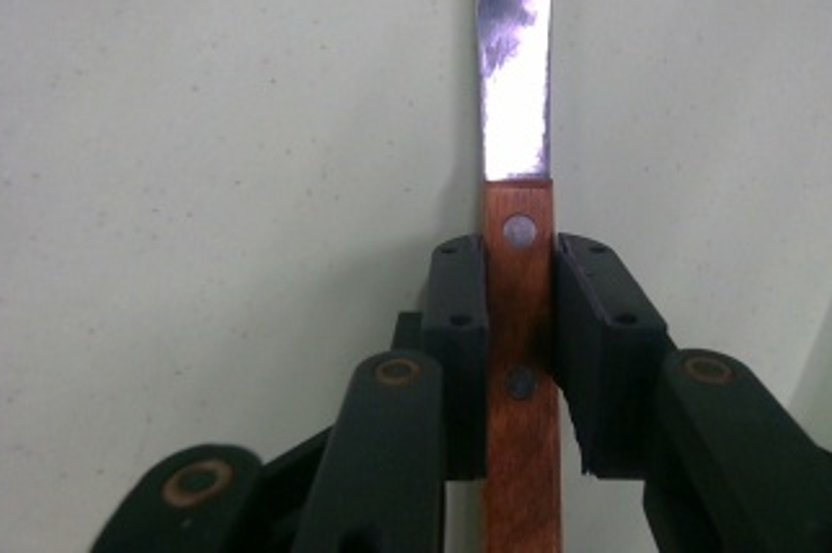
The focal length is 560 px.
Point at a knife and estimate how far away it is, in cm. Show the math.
Position in the image: (515, 512)
Endpoints: (487, 243), (552, 242)
Span in pixels = sqrt((552 - 487)^2 + (243 - 242)^2) = 65 px
True span ≈ 1.1 cm
Depth = focal length * true span / span in pixels = 560 * 1.1 / 65 = 9.5 cm
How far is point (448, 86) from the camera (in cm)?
11.8
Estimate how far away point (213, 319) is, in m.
0.104
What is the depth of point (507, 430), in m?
0.095
